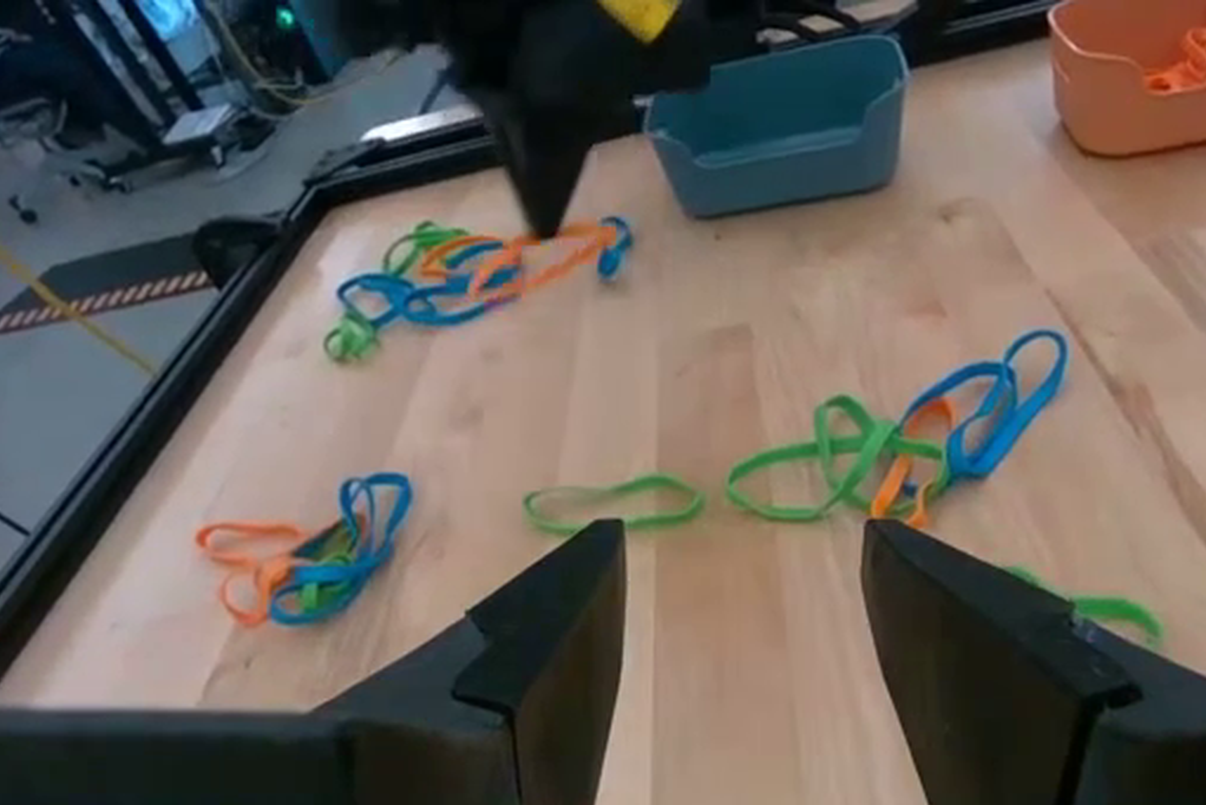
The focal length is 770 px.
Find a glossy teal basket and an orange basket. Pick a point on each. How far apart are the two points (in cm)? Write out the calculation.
Glossy teal basket: at (805, 154), depth ≈ 44.0 cm
Orange basket: at (1131, 38), depth ≈ 45.1 cm
Gap in the image plane ≈ 21.0 cm
Depth gap = 45.1 - 44.0 = 1.1 cm
Total distance = √(gap in the image plane² + depth gap²) = √(21.0² + 1.1²) = 21.0 cm
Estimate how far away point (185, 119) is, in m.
3.810
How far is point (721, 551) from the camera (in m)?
0.293
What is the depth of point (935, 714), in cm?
8.5
